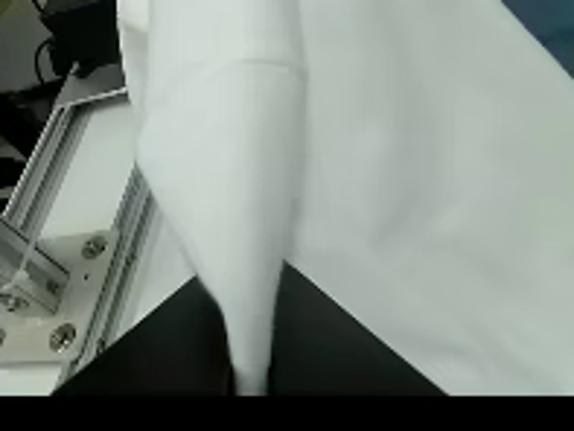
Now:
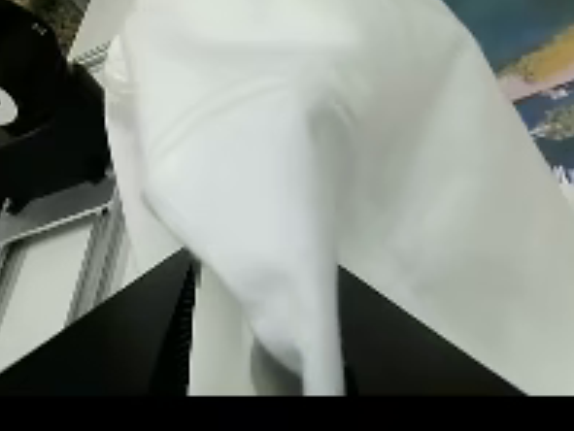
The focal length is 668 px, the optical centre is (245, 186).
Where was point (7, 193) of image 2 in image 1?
[75, 56]
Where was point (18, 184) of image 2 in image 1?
[88, 48]
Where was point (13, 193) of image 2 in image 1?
[81, 56]
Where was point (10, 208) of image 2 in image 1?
[77, 72]
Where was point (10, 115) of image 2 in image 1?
out of view
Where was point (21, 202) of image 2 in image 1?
[89, 67]
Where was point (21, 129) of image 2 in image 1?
out of view
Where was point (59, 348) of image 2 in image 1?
on the gripper
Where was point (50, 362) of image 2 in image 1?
on the gripper
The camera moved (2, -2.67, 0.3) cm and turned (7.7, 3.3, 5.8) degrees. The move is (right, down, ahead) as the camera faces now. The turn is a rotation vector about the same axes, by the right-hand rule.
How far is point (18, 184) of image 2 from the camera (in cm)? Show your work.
Same point in image 1: (88, 48)
Lens distortion: small
Without the rotation = (88, 48) rotated by (-7.7, -3.3, -5.8) degrees = (41, 156)
Disparity in y = 156 - 184 = -28 px
Pixels from centre = 156 - 186 = -30 px
Depth = (focal length * move down - pixels from centre * move ahead) / disparity = (668 * (-2.67) - (-30) * 0.3) / (-28) = (-1783.56 - (-9)) / (-28) = -1774.56 / (-28) = 63.4 cm
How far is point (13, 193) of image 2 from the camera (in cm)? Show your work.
Same point in image 1: (81, 56)
Lens distortion: small
Without the rotation = (81, 56) rotated by (-7.7, -3.3, -5.8) degrees = (35, 165)
Disparity in y = 165 - 193 = -28 px
Pixels from centre = 165 - 186 = -21 px
Depth = (focal length * move down - pixels from centre * move ahead) / disparity = (668 * (-2.67) - (-21) * 0.3) / (-28) = (-1783.56 - (-6.3)) / (-28) = -1777.26 / (-28) = 63.5 cm
